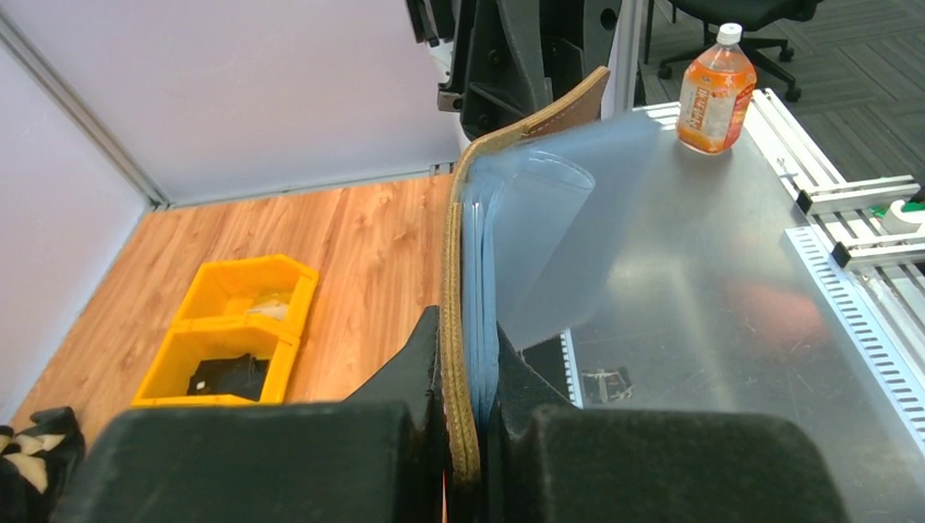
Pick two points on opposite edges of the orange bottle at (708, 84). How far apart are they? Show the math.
Actual span ≈ 10.4 cm
Opposite edges: (684, 77), (750, 97)
Span in pixels = √((750 − 684)² + (97 − 77)²) = 69 px
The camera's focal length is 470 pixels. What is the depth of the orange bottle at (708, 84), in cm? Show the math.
Distance from the camera = focal length × actual span ÷ span in pixels = 470 × 10.4 ÷ 69 = 70.8 cm
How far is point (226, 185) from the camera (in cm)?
103.9
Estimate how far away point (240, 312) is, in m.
0.761
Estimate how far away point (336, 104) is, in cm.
89.7
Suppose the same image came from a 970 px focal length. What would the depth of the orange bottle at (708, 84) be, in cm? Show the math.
Distance from the camera = focal length × actual span ÷ span in pixels = 970 × 10.4 ÷ 69 = 146.2 cm
